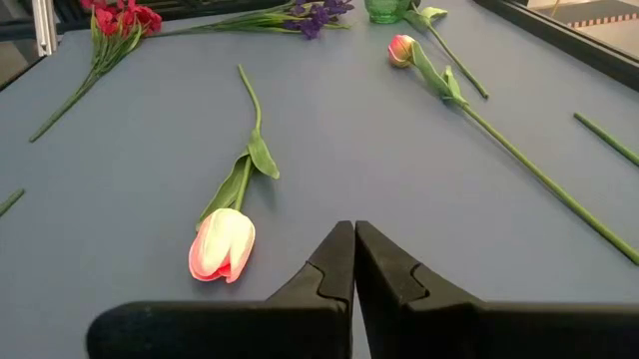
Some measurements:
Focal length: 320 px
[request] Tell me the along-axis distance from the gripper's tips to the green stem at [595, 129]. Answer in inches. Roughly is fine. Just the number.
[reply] 7
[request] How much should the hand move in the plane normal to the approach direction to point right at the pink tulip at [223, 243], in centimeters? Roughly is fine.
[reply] left: 7, down: 5
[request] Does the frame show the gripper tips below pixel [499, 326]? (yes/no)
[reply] No.
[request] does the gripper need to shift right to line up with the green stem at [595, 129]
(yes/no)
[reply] Yes.
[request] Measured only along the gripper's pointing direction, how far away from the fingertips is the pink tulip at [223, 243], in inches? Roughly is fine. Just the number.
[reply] 3
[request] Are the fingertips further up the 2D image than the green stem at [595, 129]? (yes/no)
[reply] No.
